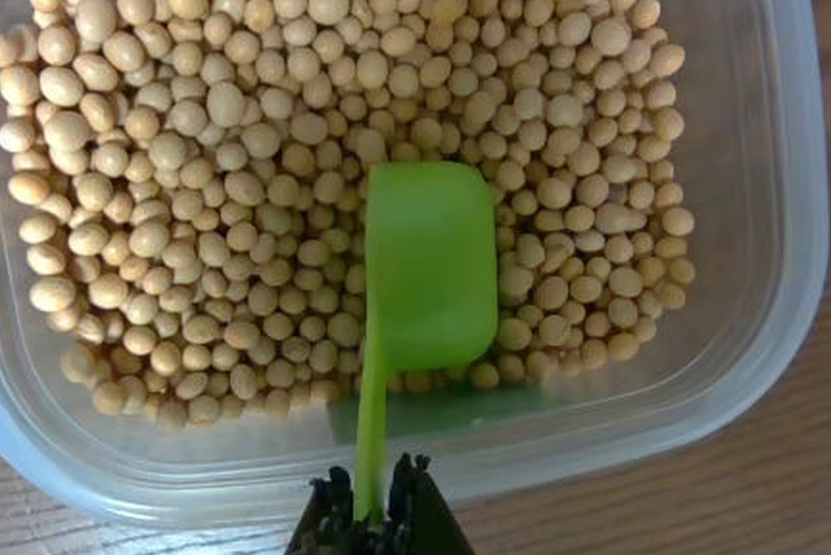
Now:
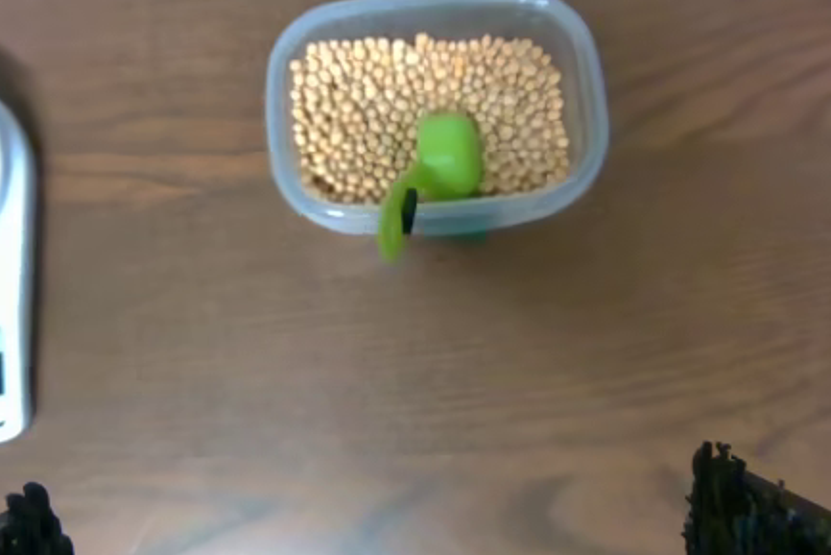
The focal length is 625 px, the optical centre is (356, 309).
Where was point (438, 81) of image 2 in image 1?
[393, 61]
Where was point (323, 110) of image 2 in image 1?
[102, 168]
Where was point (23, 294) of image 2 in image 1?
out of view
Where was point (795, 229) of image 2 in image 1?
out of view
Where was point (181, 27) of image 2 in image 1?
out of view
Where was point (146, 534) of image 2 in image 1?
out of view
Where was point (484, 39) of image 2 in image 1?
out of view
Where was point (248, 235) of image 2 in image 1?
out of view
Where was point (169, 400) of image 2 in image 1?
out of view
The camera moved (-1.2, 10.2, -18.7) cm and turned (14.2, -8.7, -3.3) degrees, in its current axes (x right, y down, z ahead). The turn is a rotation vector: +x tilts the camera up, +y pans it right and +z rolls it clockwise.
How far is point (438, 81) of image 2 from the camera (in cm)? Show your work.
Same point in image 1: (393, 61)
Lens distortion: small
Corrected for the turn = (393, 61) rotated by (-14.2, 8.7, 3.3) degrees = (494, 229)
Disparity in y = 229 - 81 = 148 px
Pixels from centre = 229 - 309 = -80 px
Depth = (focal length * move down - pixels from centre * move ahead) / disparity = (625 * 10.2 - (-80) * (-18.7)) / 148 = (6375 - 1496) / 148 = 4879 / 148 = 33.0 cm
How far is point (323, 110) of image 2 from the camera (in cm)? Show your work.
Same point in image 1: (102, 168)
Lens distortion: small
Corrected for the turn = (102, 168) rotated by (-14.2, 8.7, 3.3) degrees = (216, 318)
Disparity in y = 318 - 110 = 208 px
Pixels from centre = 318 - 309 = 9 px
Depth = (focal length * move down - pixels from centre * move ahead) / disparity = (625 * 10.2 - 9 * (-18.7)) / 208 = (6375 - (-168.3)) / 208 = 6543.3 / 208 = 31.5 cm
